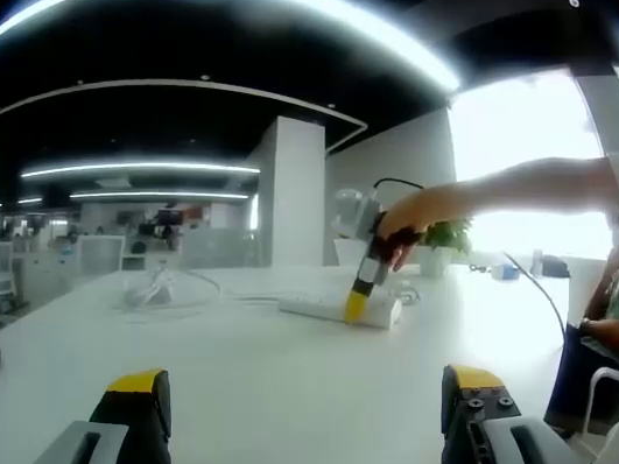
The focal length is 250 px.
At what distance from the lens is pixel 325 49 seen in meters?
1.91

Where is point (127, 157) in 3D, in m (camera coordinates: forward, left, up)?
(3.518, 3.332, 1.479)

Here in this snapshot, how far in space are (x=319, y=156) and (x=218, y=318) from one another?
312.9 centimetres

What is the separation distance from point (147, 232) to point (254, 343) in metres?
4.76

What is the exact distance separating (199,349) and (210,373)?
6.0 cm

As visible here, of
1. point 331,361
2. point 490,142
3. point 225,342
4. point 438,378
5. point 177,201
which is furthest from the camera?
point 177,201

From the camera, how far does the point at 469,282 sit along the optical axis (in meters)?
0.77

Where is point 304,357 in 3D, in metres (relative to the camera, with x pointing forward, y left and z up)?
(0.240, 0.004, -0.134)

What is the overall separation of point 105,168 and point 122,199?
0.76 metres

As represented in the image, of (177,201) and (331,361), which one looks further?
(177,201)

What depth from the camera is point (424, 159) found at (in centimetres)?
248.1

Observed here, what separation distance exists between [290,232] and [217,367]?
2.88 metres

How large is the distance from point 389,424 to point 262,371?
0.426ft

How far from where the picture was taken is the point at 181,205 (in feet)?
14.09

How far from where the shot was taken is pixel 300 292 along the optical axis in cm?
59.9

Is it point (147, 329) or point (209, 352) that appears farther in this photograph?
point (147, 329)

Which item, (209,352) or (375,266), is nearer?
(209,352)

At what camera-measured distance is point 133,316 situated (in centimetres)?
31.0

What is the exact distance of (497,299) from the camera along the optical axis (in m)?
0.48

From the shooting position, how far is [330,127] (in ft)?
11.13

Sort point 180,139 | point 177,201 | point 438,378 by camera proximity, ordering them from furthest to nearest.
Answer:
point 177,201 → point 180,139 → point 438,378

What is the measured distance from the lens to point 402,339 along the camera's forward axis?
28.7cm

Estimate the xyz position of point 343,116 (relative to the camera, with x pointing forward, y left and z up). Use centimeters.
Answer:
(305.2, -46.2, 157.2)
